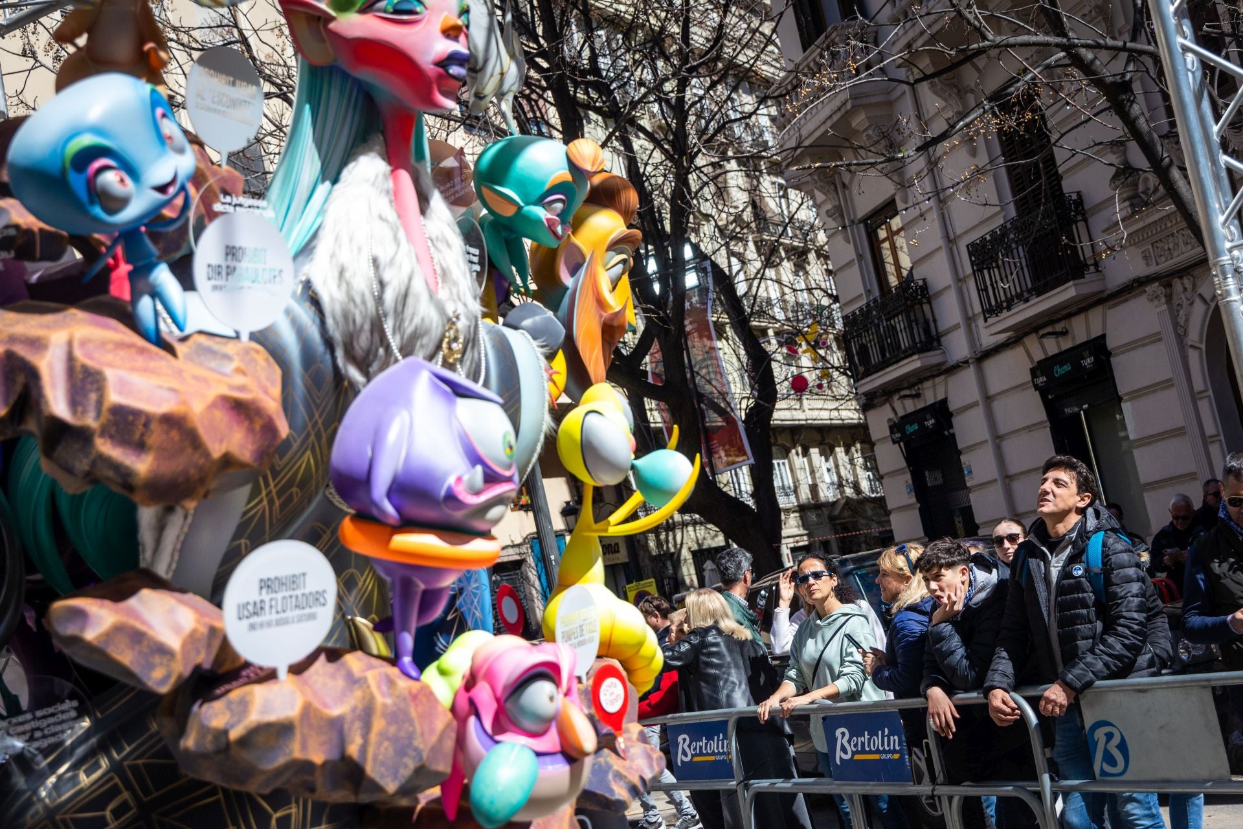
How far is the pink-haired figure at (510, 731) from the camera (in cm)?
221.9
